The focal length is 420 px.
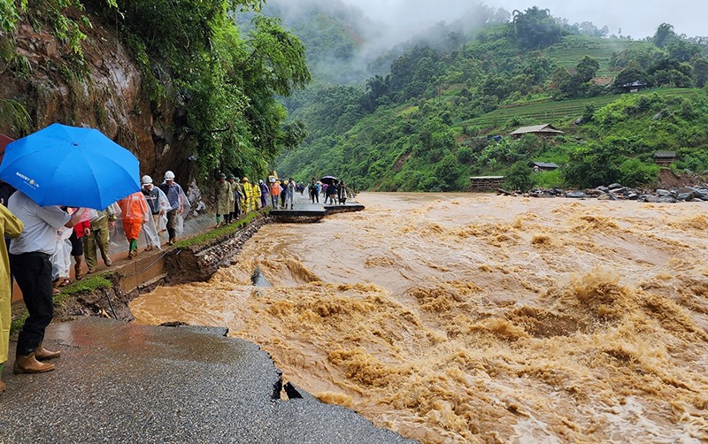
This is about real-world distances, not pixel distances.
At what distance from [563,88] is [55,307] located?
238 feet

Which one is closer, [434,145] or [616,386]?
[616,386]

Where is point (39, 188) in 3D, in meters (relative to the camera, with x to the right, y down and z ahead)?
(-2.39, -0.25, 3.17)

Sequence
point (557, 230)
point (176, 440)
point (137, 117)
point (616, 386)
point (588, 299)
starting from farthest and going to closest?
1. point (557, 230)
2. point (137, 117)
3. point (588, 299)
4. point (616, 386)
5. point (176, 440)

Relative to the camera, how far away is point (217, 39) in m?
12.9

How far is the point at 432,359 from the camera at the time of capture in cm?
549

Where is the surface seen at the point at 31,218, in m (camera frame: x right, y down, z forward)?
(-2.49, -0.02, 3.21)

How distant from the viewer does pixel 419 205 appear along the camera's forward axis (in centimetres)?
2978

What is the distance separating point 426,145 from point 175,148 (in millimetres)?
51965

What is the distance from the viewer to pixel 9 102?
549cm

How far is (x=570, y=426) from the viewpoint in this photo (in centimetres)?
409

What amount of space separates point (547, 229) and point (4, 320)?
15.0m

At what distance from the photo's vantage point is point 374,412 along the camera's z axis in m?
4.18

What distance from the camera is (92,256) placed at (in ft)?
22.1

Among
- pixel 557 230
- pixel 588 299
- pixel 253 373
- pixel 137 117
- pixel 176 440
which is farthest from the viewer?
pixel 557 230

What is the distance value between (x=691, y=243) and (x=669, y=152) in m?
33.7

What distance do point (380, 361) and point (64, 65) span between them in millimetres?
6969

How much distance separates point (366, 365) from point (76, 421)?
313cm

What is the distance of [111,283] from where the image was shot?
249 inches

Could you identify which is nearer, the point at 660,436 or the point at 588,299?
the point at 660,436

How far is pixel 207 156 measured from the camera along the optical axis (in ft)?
41.4

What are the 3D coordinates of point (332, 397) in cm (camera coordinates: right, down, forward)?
(-23, 184, 437)

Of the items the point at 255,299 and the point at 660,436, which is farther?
the point at 255,299
